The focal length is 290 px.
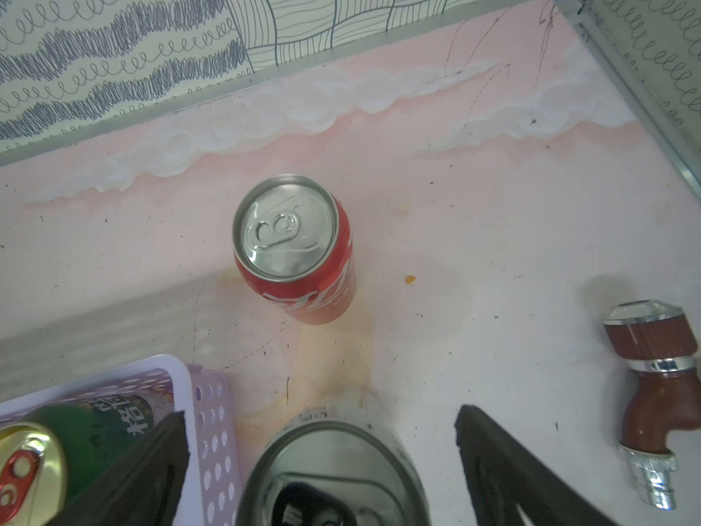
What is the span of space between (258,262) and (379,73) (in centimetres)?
26.9

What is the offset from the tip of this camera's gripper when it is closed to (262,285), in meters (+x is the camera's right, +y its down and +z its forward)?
(-0.034, -0.039, 0.046)

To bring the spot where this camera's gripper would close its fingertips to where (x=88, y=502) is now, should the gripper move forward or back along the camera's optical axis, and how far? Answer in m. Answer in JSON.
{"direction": "back", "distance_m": 0.038}

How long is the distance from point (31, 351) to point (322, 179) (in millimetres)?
309

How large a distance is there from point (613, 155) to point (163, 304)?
1.356 feet

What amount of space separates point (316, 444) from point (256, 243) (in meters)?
0.09

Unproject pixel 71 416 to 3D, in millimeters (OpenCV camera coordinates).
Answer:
(-132, 68, 127)

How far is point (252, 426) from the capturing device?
222mm

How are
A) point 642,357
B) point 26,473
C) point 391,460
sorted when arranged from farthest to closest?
point 642,357, point 26,473, point 391,460

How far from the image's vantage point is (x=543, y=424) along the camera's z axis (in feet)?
0.72

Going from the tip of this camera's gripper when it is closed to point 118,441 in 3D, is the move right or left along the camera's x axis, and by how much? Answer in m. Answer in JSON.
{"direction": "left", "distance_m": 0.106}

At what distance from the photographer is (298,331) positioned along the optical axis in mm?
241

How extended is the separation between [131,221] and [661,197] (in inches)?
18.59

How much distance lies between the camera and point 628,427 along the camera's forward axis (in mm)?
205

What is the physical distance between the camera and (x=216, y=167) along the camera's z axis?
0.29 meters

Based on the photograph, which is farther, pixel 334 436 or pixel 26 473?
pixel 26 473

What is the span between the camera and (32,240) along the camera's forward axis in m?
0.28

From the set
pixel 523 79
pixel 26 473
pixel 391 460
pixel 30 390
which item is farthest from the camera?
pixel 523 79

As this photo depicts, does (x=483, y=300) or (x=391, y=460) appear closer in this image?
(x=391, y=460)

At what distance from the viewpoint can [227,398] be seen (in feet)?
0.72

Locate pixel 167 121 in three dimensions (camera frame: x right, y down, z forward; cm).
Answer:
(-21.2, -15.2, 31.6)

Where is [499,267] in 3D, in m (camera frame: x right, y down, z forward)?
(0.118, 0.003, 0.251)

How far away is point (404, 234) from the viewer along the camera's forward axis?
262 millimetres

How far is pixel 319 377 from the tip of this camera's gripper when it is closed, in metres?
0.14

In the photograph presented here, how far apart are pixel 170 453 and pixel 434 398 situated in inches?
7.34

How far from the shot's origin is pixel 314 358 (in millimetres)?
235

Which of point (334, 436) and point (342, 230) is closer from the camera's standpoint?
point (334, 436)
